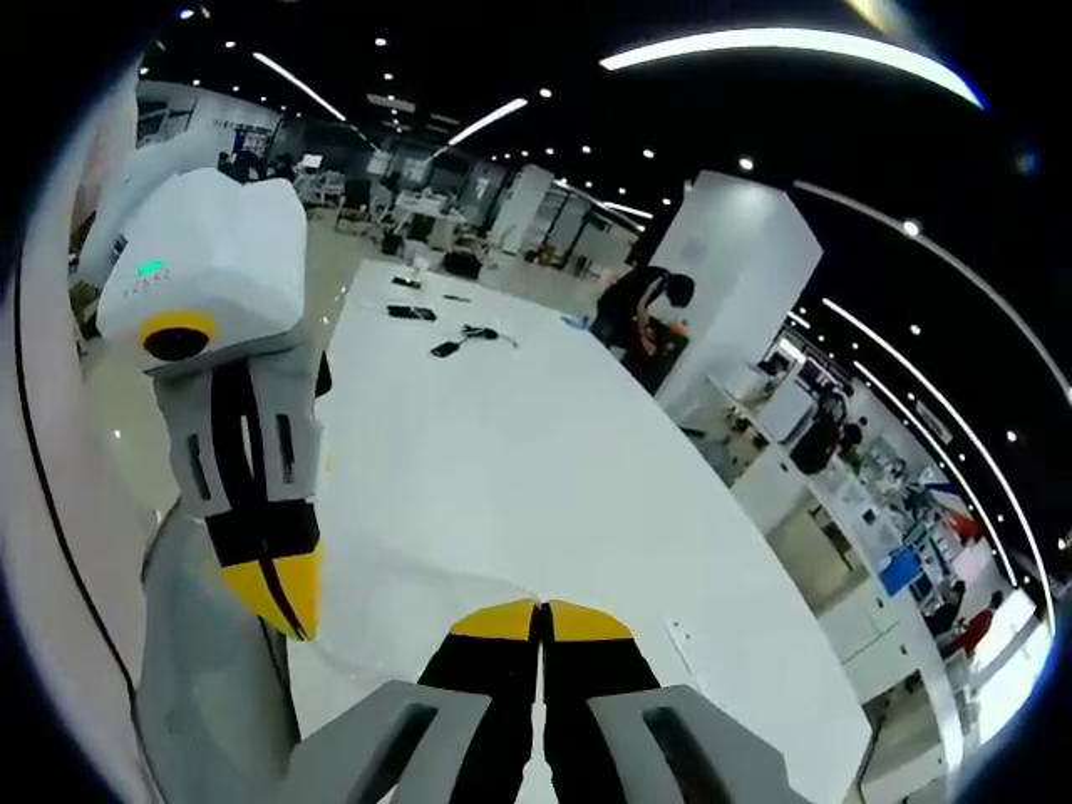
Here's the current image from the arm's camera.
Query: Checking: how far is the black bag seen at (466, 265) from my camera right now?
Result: 4.590 m
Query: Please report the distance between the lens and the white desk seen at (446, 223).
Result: 4.550 m
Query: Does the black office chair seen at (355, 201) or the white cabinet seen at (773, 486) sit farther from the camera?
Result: the black office chair
